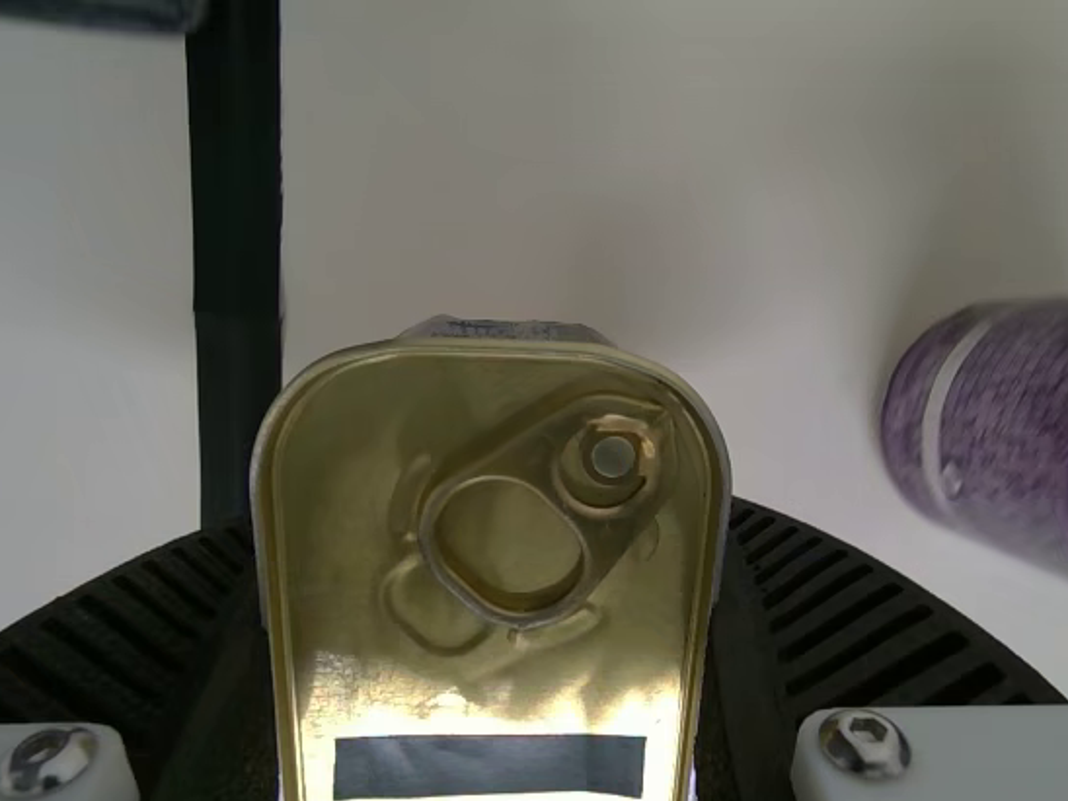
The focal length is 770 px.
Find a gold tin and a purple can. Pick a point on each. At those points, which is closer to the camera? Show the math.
Gold tin: pixel (488, 507), depth: about 8.5 cm
Purple can: pixel (1029, 419), depth: about 13.6 cm
Depths: 8.5 < 13.6
Answer: gold tin
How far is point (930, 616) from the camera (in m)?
0.08
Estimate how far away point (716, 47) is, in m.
0.16
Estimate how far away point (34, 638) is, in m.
0.08
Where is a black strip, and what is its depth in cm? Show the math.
Pixel: (445, 764)
Edges: (335, 768), (641, 766)
Apparent size = sqrt((641 - 335)^2 + (768 - 766)^2) = 306 px
True size: about 3.7 cm
Distance from the camera = focal length * true size / apparent size = 770 * 3.7 / 306 = 9.3 cm
